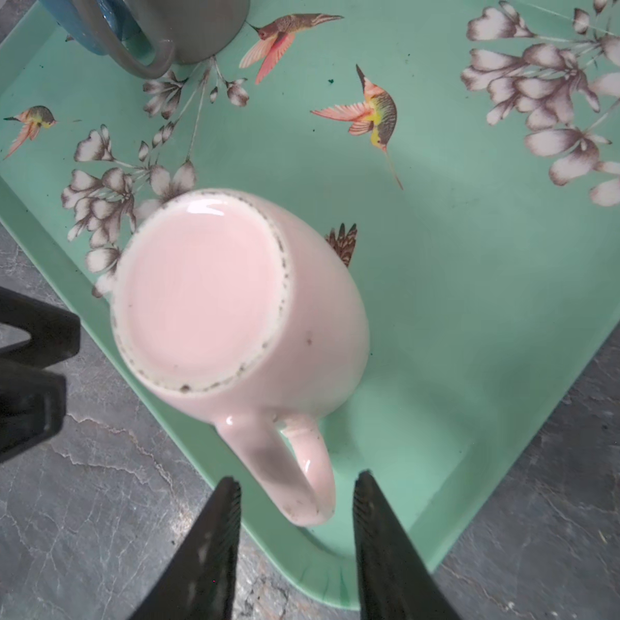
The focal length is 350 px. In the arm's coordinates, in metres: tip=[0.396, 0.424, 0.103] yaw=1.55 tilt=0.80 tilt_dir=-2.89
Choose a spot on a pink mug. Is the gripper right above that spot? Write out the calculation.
Pink mug: pixel (238, 319)
Spot straight below the gripper: (302, 486)
Gap right in the image ≈ -0.007 m
Gap up in the image ≈ 0.041 m
Image right, in the arm's axes = (cos(yaw), sin(yaw)) = (cos(1.55), sin(1.55)) = (0.021, 1.000)
Image up, in the arm's axes = (-sin(yaw), cos(yaw)) = (-1.000, 0.021)
Move = gap right × image right + gap up × image up = -0.007 × (0.021, 1.000) + 0.041 × (-1.000, 0.021) = (-0.041, -0.006) m
Goal = tip + move = (0.396, 0.424) + (-0.041, -0.006) = (0.355, 0.418) m
Length of the move = √((-0.041)² + (-0.006)²) = 0.041 m
Lined up (within 0.02 m)? 0.041 ≥ 0.02, so no
